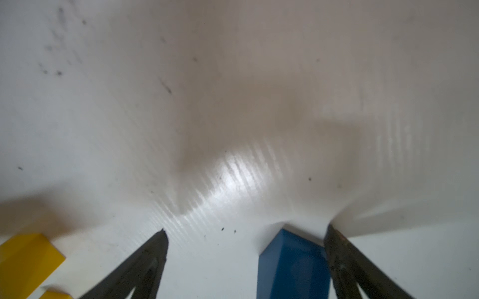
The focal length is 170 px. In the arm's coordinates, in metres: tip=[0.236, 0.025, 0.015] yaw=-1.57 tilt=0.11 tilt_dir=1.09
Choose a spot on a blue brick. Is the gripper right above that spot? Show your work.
Blue brick: at (293, 263)
Going straight down, the gripper lands at: (244, 226)
Gap right in the image ≈ 0.028 m
Gap up in the image ≈ -0.005 m
Image right, in the arm's axes = (cos(yaw), sin(yaw)) = (cos(-1.57), sin(-1.57)) = (0.001, -1.000)
Image up, in the arm's axes = (-sin(yaw), cos(yaw)) = (1.000, 0.001)
Move = gap right × image right + gap up × image up = 0.028 × (0.001, -1.000) + (-0.005) × (1.000, 0.001) = (-0.005, -0.028) m
Goal = tip + move = (0.236, 0.025) + (-0.005, -0.028) = (0.231, -0.003) m
Length of the move = √((-0.005)² + (-0.028)²) = 0.028 m
Lined up (within 0.02 m)? 0.028 ≥ 0.02, so no
